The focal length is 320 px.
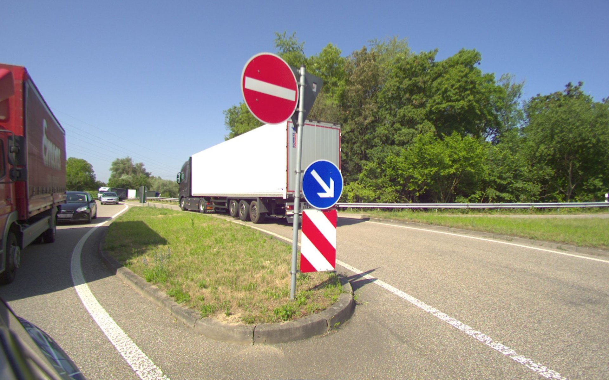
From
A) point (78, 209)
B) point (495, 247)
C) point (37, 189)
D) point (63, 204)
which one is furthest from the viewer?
point (78, 209)

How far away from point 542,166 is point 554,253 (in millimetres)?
24464

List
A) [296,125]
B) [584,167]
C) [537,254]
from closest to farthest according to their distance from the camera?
[537,254]
[296,125]
[584,167]

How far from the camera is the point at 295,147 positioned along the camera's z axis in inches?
407

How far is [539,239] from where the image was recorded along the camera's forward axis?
8439 millimetres

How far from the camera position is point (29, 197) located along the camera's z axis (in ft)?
18.7

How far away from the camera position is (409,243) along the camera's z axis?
8461mm

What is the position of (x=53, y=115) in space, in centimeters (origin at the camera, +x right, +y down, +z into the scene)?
(-675, -196, 868)

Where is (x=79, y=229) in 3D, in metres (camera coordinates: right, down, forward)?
(-8.97, 1.59, 12.88)

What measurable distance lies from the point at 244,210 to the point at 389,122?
23.6 meters

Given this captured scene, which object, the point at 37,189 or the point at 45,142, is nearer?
the point at 37,189

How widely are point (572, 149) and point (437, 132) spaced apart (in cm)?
1107

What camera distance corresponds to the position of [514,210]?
23.8 meters

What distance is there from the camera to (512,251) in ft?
24.3

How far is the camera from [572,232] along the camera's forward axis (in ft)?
31.7

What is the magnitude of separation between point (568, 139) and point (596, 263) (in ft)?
87.8

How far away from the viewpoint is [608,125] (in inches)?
1042

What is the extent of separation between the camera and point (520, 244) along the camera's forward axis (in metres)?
8.44

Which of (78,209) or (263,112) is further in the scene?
(78,209)

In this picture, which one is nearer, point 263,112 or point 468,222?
point 263,112

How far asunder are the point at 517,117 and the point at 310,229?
1737 inches

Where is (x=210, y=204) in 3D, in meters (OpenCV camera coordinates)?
(-5.61, 0.92, 19.82)

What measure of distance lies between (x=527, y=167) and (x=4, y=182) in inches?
1261
